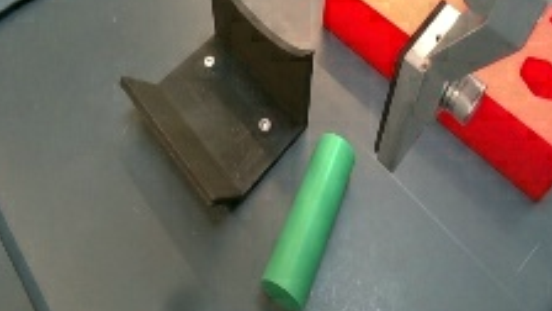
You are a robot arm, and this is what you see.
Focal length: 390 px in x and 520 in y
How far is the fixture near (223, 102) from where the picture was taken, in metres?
0.344 metres

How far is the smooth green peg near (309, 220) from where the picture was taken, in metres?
0.271 metres

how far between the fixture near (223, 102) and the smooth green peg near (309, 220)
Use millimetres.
121 millimetres

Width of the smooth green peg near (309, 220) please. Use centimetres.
3.3 centimetres

